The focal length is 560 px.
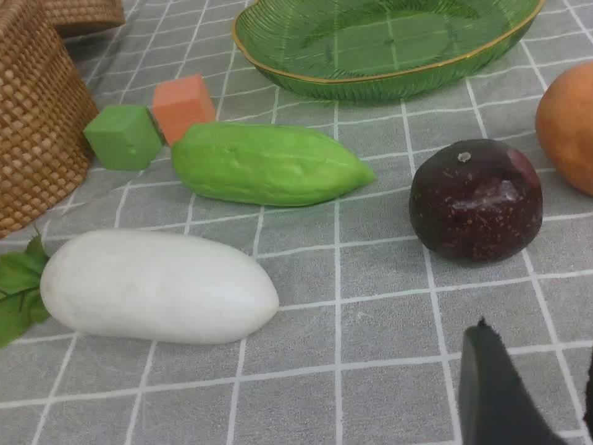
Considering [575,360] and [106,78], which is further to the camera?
[106,78]

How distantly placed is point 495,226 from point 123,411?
0.636 feet

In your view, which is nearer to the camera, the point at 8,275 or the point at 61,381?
the point at 61,381

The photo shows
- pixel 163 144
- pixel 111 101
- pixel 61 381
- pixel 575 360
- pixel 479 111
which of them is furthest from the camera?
pixel 111 101

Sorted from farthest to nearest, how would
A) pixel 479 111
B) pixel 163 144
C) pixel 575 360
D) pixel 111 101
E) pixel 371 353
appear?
pixel 111 101, pixel 163 144, pixel 479 111, pixel 371 353, pixel 575 360

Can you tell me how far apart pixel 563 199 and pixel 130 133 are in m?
0.287

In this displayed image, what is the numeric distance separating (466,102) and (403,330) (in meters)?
0.196

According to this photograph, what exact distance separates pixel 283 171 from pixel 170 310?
4.00 inches

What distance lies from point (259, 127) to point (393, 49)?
183 millimetres

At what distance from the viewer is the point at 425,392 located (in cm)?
23.5

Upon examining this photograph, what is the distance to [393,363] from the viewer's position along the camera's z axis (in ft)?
0.817

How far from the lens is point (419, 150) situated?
0.358 m

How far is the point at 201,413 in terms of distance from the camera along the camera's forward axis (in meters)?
0.257

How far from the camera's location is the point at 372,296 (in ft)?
0.919

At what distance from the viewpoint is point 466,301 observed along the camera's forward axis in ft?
0.866

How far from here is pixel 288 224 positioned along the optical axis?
1.106 ft

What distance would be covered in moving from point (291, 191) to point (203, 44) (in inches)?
11.90

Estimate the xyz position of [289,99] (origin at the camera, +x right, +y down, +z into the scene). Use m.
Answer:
(-0.005, -0.097, 0.443)

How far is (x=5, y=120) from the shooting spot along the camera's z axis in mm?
369

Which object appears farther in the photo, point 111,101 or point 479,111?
point 111,101

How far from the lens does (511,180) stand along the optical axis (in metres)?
0.253

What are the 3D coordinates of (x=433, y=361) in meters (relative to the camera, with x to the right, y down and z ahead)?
(0.061, 0.062, 0.245)

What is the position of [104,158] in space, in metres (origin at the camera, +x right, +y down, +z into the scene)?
(-0.142, -0.047, 0.426)
